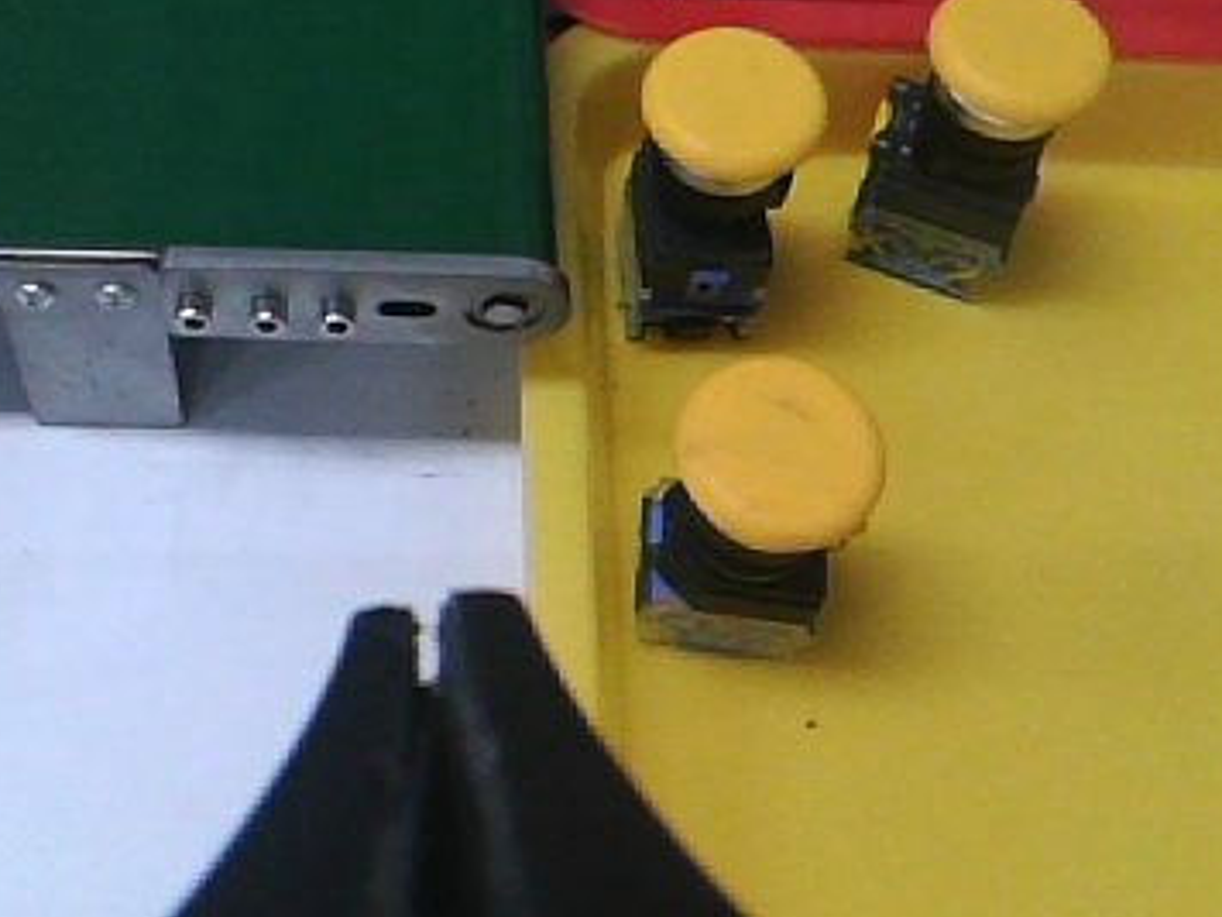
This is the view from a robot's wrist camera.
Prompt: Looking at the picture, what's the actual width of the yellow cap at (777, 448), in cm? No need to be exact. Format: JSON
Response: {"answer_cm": 4}

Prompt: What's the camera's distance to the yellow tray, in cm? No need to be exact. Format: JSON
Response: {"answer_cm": 35}

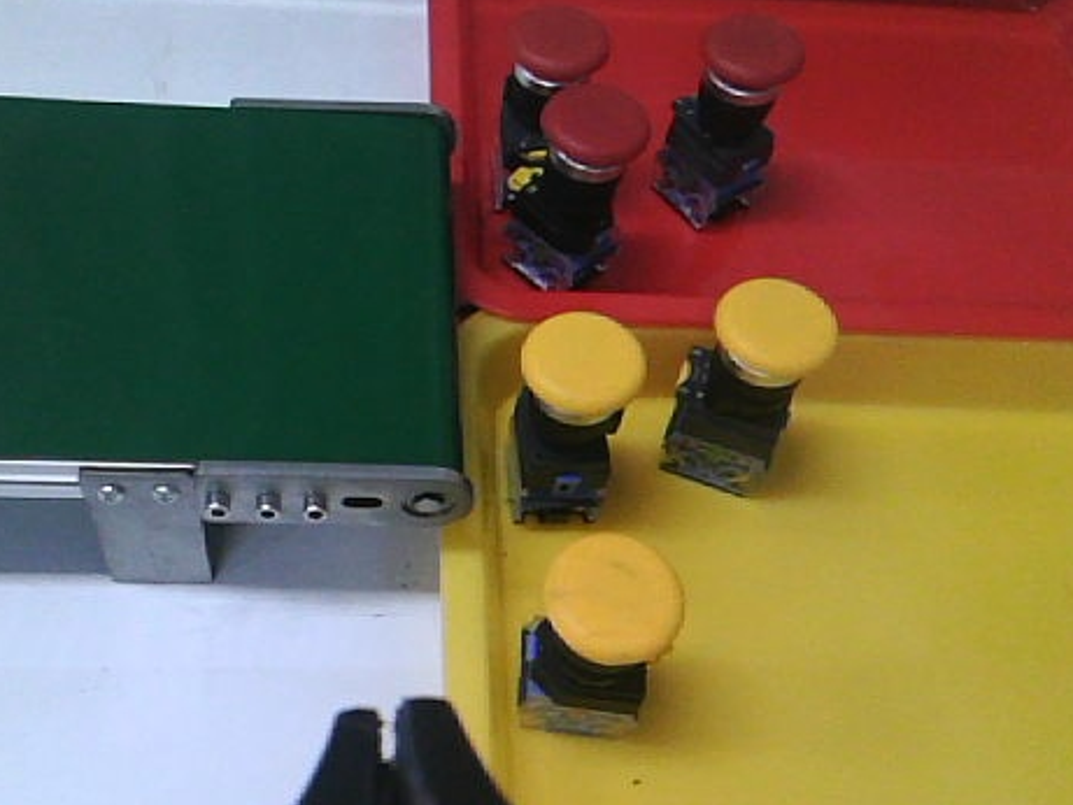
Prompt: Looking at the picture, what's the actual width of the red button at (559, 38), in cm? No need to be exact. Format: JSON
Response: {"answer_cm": 3}

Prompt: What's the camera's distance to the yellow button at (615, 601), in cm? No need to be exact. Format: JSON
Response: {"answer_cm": 30}

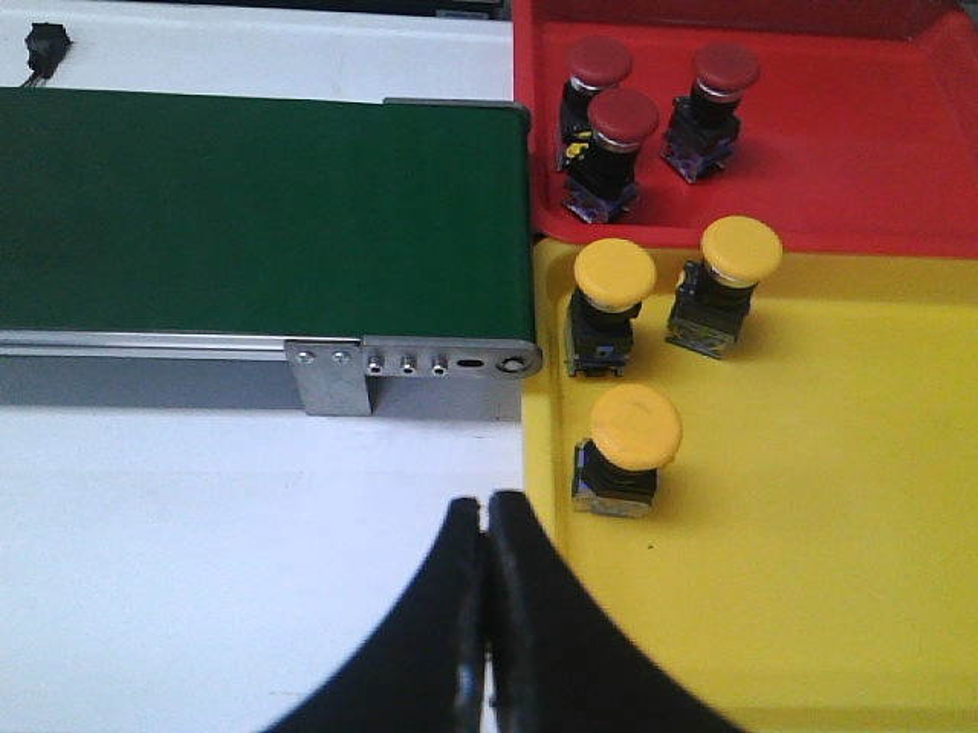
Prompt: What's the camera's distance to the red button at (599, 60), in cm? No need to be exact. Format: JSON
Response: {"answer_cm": 42}

